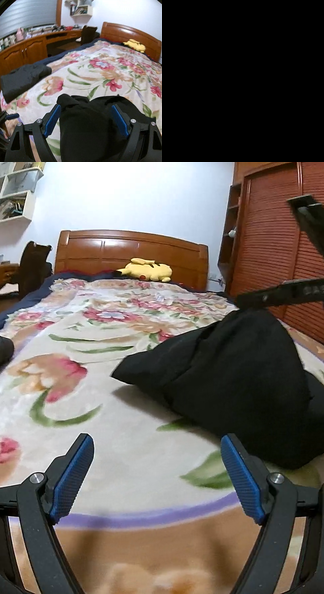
What's the depth to the surface at column 103, row 15? No need to be exact.
Answer: 4ft
distance from camera to the surface at column 64, row 15? No need to be exact.
Answer: 5ft
Give me the range from the camera to the surface at column 28, row 106. No need to be exact.
Answer: 1ft
Determine the distance from the surface at column 28, row 106 to the surface at column 115, row 27. No need to be exact.
Answer: 6ft
